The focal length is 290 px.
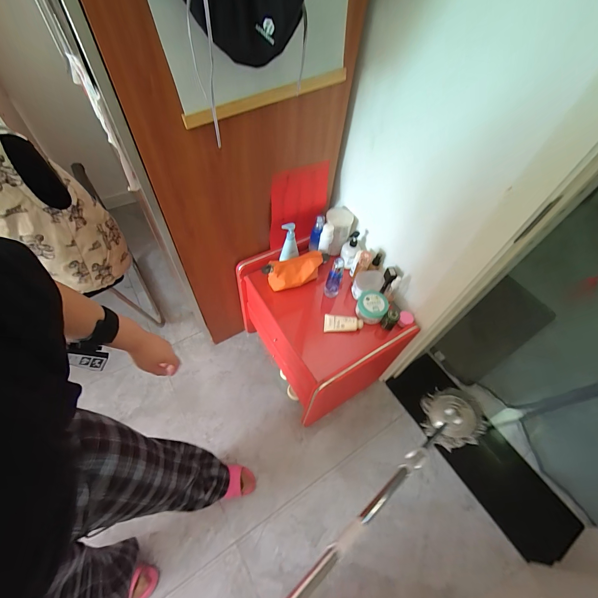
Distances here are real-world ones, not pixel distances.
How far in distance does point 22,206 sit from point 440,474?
1531 millimetres

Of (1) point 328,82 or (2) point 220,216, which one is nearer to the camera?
(1) point 328,82

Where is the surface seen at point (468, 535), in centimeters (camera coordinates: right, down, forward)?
(59.6, 83.1, 103.7)

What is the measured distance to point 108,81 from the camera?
550mm

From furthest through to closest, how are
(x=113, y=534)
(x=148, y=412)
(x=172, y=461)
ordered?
(x=148, y=412) > (x=113, y=534) > (x=172, y=461)

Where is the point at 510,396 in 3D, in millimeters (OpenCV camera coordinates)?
(916, 420, 1272)

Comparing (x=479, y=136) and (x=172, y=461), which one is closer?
(x=172, y=461)

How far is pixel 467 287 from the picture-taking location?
76.3 cm

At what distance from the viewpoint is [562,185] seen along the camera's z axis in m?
0.510

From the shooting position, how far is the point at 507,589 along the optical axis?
36.19 inches

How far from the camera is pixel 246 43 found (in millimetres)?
562

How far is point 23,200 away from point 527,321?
189.0 centimetres

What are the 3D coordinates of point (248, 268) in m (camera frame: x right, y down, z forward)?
(-0.175, -0.106, 1.018)

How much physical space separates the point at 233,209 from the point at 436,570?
4.360 ft

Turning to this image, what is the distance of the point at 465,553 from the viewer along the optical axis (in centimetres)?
100.8

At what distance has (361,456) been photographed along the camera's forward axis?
1.152 m

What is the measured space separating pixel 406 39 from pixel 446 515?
1471 millimetres

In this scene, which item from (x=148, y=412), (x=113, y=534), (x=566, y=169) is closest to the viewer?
(x=566, y=169)

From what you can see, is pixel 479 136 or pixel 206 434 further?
pixel 206 434

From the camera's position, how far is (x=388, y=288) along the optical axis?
94.7 cm

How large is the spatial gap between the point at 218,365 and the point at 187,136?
3.137ft

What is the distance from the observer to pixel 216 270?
1000 mm

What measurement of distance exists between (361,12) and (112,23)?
0.600 m
